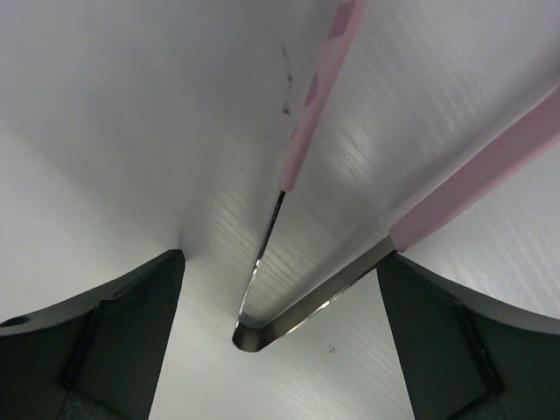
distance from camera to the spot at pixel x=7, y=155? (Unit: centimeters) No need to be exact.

13 centimeters.

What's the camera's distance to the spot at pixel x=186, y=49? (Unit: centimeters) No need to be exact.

12 centimeters.

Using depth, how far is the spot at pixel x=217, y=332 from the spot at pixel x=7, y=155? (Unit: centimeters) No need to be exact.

12 centimeters.

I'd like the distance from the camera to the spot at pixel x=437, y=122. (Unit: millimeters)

125 millimeters.

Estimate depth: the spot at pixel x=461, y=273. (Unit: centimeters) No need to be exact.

15 centimeters.

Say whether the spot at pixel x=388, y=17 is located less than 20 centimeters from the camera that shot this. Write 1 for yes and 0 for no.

1

